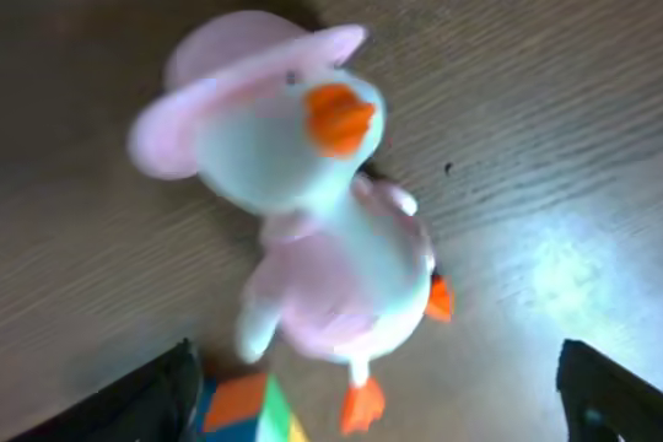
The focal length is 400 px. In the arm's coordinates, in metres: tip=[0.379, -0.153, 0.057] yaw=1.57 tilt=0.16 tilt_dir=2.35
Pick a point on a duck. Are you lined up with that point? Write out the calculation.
Duck: pixel (324, 233)
Spot straight below the gripper: (363, 333)
Gap right in the image ~ -0.009 m
Gap up in the image ~ 0.027 m
Image right, in the arm's axes = (cos(yaw), sin(yaw)) = (cos(1.57), sin(1.57)) = (0.001, 1.000)
Image up, in the arm's axes = (-sin(yaw), cos(yaw)) = (-1.000, 0.001)
Move = gap right * image right + gap up * image up = -0.009 * (0.001, 1.000) + 0.027 * (-1.000, 0.001) = (-0.027, -0.009) m
New position = tip + move = (0.379, -0.153) + (-0.027, -0.009) = (0.352, -0.162) m
Length of the move = sqrt((-0.027)**2 + (-0.009)**2) = 0.028 m
Lined up (within 0.02 m)? 0.028 >= 0.02, so no
